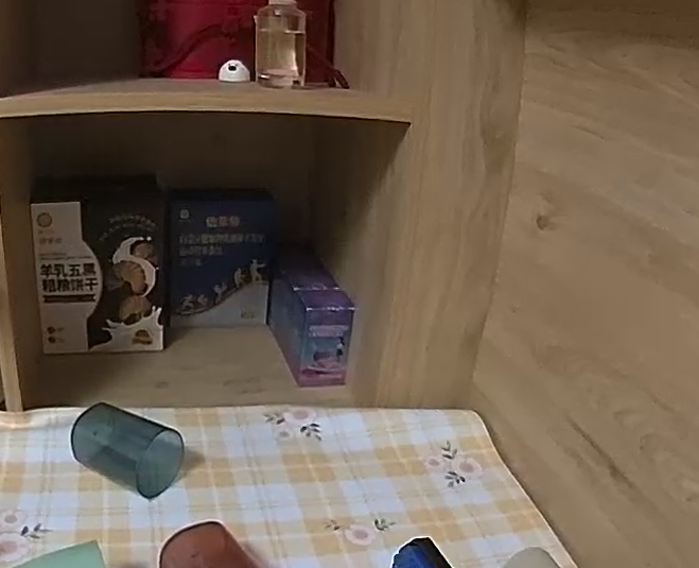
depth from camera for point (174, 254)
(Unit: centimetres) Maybe 93.0 centimetres.
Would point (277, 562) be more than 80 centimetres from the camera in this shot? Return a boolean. false
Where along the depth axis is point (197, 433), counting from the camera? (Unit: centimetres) 69.0 centimetres, roughly.
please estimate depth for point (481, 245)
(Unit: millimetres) Maybe 755 millimetres.
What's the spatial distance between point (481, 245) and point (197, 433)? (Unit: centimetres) Straight line: 38.6 centimetres.
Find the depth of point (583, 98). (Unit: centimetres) 60.3 centimetres or so.
